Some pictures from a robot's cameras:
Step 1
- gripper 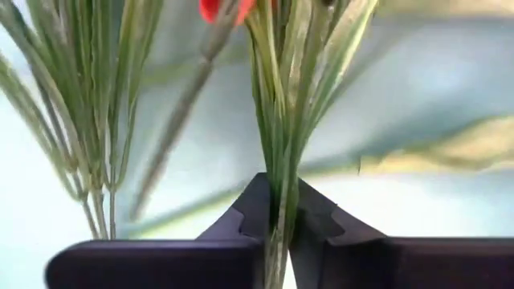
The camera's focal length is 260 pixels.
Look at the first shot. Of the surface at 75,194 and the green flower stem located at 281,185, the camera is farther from the surface at 75,194.
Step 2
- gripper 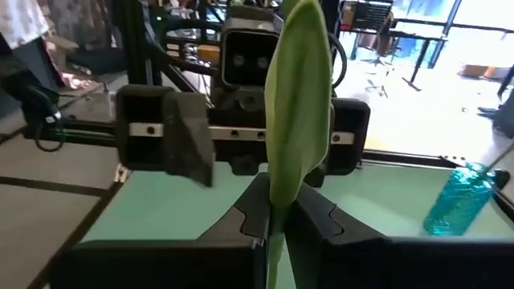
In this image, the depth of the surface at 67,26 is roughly 2.51 m.
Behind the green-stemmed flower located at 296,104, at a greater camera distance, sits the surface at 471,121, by 2.93 m.
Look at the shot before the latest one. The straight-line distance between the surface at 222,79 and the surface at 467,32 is 0.10 m.
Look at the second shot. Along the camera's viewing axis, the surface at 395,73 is 3.91 m out.
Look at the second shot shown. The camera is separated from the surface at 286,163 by 0.08 m.
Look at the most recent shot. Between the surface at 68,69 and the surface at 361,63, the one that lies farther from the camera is the surface at 361,63.
